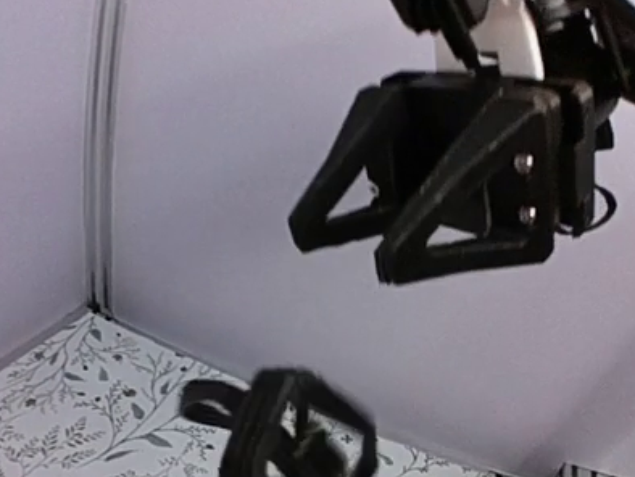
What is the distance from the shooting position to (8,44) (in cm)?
54.0

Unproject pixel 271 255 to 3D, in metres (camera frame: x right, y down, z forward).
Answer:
(-0.058, 0.021, 0.696)

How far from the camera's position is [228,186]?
688 millimetres

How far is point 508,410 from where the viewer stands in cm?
64.1

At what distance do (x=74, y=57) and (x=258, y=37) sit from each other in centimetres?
25.1

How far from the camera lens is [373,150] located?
222 millimetres

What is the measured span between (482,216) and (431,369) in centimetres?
49.1

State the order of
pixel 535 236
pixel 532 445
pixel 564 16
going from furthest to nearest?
pixel 532 445 > pixel 564 16 > pixel 535 236

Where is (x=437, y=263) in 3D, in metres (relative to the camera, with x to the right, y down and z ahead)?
(0.039, 0.008, 0.176)

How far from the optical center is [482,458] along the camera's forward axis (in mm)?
678

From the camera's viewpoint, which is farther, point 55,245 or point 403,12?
point 55,245

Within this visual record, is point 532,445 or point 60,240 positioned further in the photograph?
point 60,240

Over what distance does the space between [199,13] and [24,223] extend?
348 mm

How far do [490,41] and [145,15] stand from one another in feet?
1.89

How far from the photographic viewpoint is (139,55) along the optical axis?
2.222 ft

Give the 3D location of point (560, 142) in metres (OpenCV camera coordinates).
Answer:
(0.091, -0.037, 0.191)

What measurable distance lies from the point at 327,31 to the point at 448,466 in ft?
1.73

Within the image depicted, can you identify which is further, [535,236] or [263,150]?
[263,150]

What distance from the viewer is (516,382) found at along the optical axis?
2.054 feet

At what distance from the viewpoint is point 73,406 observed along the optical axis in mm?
597

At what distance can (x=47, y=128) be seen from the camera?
642 mm

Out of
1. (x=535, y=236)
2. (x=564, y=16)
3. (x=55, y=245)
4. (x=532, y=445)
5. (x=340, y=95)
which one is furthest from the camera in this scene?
(x=55, y=245)

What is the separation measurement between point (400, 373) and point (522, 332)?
167mm
